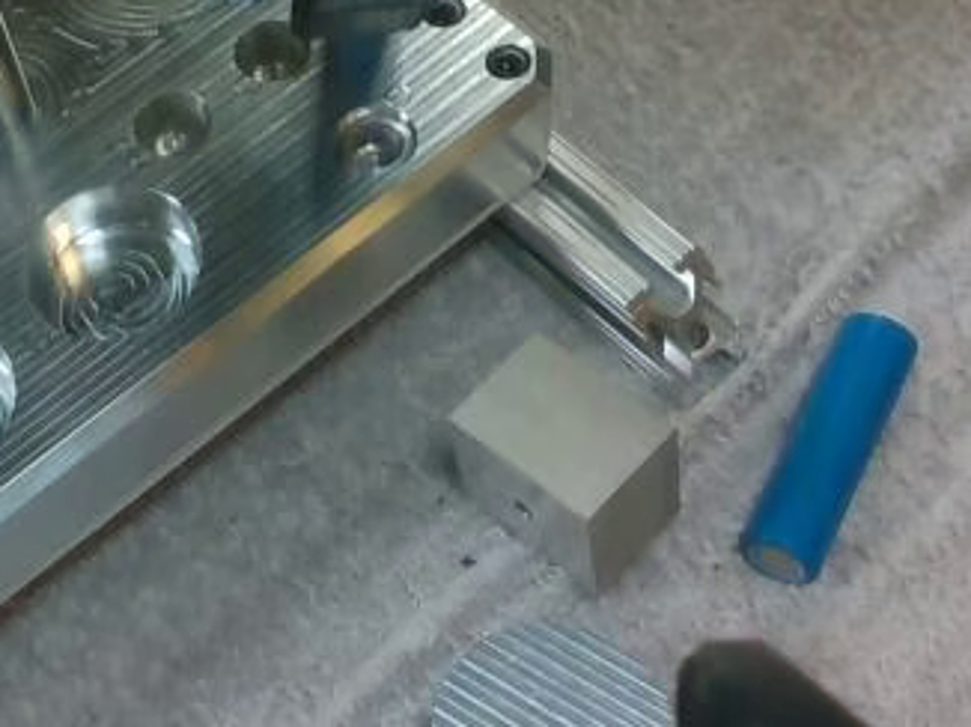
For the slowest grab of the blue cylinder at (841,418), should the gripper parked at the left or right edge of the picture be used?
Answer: left
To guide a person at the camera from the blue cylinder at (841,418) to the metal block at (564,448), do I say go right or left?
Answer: left
